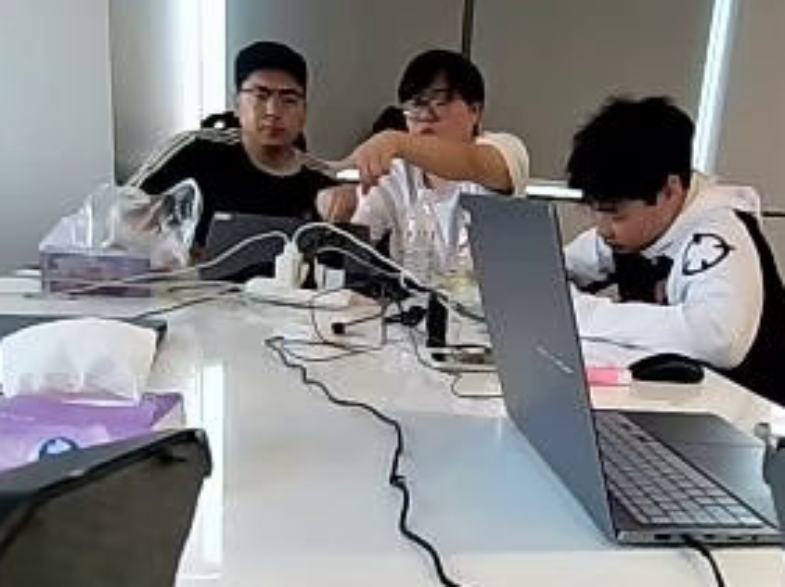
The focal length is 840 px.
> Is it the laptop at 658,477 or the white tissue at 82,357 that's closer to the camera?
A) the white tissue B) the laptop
A) the white tissue
